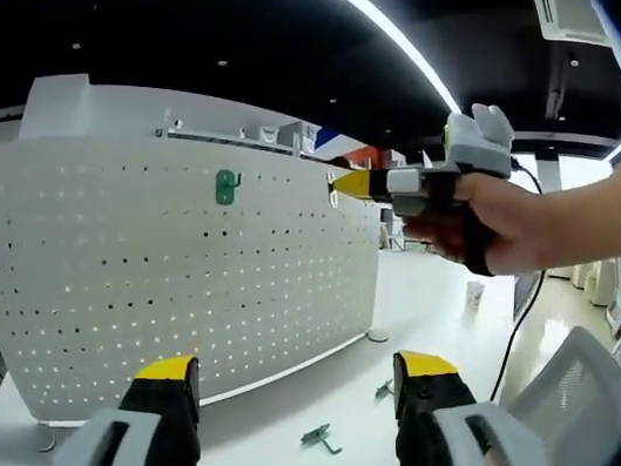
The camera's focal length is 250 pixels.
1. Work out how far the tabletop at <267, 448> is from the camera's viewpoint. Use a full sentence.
The range from the camera to the tabletop at <267, 448> is 8.5 inches.
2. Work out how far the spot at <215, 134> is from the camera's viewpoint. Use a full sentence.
The range from the camera to the spot at <215, 134> is 85.7 inches.
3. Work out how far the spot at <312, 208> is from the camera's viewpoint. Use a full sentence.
The range from the camera to the spot at <312, 208> is 16.0 inches.
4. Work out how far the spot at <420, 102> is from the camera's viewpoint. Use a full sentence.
The range from the camera to the spot at <420, 102> is 124.7 inches.
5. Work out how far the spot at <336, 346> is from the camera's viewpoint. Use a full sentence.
The range from the camera to the spot at <336, 346> is 19.2 inches.
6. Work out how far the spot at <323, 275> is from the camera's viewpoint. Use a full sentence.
The range from the camera to the spot at <323, 275> is 17.2 inches.
